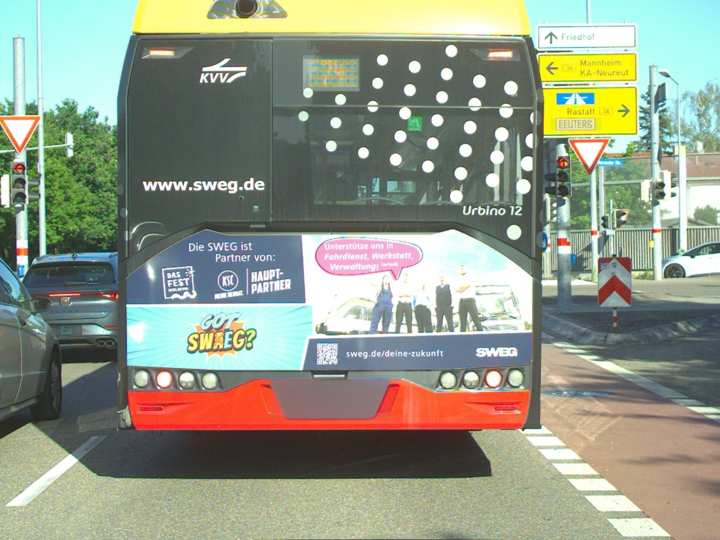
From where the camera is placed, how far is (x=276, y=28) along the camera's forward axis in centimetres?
905

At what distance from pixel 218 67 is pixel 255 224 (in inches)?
36.8

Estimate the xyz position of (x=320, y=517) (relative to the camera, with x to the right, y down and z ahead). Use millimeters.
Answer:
(-226, 1400, 8772)

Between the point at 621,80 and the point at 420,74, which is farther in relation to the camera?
the point at 621,80

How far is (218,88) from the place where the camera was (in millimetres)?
9016

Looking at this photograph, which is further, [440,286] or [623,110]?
[623,110]

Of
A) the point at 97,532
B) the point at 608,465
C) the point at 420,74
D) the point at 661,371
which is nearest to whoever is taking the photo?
the point at 97,532

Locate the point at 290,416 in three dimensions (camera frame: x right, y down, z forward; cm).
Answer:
(-41, 86, 909)

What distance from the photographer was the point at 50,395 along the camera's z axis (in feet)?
42.7

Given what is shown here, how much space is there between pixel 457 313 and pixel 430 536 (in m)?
1.48

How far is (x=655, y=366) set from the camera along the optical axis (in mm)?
19082

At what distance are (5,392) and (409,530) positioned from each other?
13.2 ft

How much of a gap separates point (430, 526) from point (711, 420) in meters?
5.73

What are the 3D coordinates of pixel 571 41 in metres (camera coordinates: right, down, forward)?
(4.20, -4.52, 30.61)

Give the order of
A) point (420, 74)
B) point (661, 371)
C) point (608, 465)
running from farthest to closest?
point (661, 371) > point (608, 465) > point (420, 74)

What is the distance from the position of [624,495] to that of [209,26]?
378 centimetres

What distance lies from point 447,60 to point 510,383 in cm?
192

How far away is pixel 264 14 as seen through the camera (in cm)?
953

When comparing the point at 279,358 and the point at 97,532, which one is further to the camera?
the point at 279,358

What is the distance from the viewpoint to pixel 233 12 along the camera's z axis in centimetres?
927

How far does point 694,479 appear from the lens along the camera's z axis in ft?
32.9

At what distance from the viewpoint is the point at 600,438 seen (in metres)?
12.1

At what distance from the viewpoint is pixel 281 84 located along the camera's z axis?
906 cm
